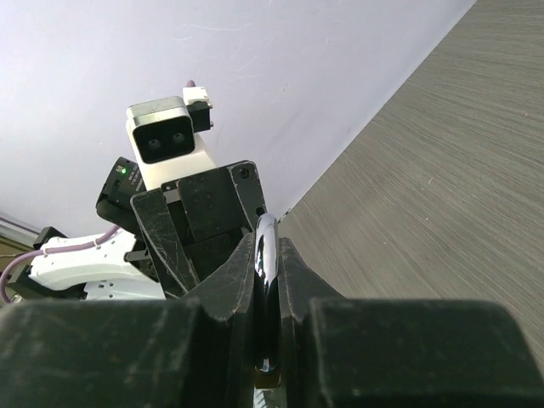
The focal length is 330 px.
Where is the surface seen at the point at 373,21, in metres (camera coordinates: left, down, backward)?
(-0.202, -0.367, -0.665)

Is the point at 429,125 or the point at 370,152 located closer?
the point at 429,125

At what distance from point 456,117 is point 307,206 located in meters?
0.329

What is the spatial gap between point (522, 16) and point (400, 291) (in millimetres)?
474

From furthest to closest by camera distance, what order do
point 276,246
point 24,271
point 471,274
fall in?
1. point 24,271
2. point 471,274
3. point 276,246

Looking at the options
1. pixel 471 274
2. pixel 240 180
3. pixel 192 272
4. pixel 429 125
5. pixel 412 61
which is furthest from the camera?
pixel 412 61

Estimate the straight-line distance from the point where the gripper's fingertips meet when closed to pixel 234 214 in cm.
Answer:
9.6

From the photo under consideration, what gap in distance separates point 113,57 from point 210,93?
0.184 meters

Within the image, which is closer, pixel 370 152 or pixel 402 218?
pixel 402 218

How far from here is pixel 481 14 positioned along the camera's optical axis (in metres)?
0.595

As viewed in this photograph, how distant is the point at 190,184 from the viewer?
0.781 feet

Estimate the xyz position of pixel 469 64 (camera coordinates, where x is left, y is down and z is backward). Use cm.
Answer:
(-33.3, -23.7, -55.9)

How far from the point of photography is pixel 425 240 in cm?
46.3

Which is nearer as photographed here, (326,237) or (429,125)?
(429,125)

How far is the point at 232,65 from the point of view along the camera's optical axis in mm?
652

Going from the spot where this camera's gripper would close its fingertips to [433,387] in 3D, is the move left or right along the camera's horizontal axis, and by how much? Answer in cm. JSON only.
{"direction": "right", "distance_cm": 1.7}

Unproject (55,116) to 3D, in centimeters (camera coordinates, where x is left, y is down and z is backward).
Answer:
(41.7, -16.6, -63.1)

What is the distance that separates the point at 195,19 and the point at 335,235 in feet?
1.542

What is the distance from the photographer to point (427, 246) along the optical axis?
0.456m

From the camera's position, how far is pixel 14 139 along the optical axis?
63.7 centimetres

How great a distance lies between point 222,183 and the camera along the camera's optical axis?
24.2 cm

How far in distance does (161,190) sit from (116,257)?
20.7 centimetres

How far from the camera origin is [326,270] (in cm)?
58.5

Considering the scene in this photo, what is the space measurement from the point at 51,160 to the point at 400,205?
676mm

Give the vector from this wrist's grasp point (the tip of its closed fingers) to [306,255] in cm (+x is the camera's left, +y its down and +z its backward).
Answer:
(-6.7, 8.3, -50.0)

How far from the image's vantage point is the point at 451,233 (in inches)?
17.25

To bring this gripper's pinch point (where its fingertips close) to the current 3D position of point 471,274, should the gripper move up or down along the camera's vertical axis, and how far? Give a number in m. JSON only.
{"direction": "down", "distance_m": 0.067}
